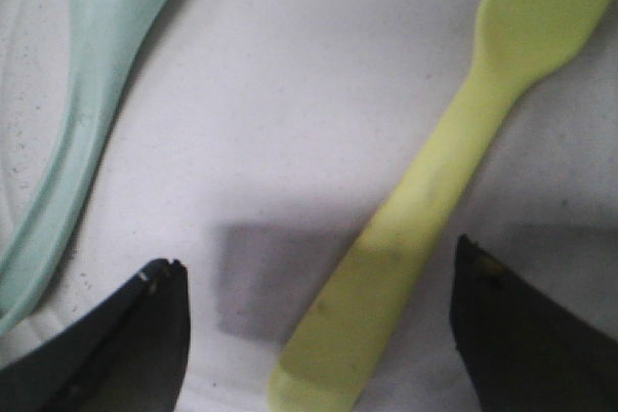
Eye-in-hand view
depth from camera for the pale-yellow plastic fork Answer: 0.120 meters.
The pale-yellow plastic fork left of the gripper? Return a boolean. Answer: False
